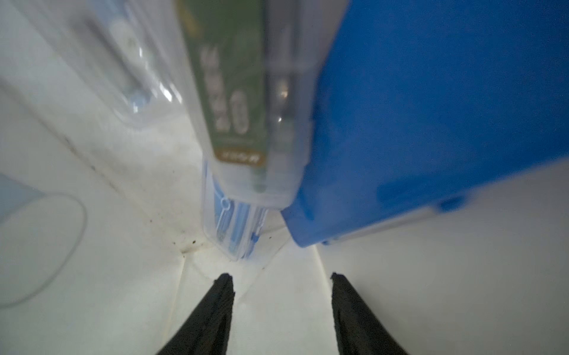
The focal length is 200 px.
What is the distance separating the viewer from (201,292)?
0.164m

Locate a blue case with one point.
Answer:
[431,107]

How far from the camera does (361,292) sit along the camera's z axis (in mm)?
114

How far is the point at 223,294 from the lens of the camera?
0.272 ft
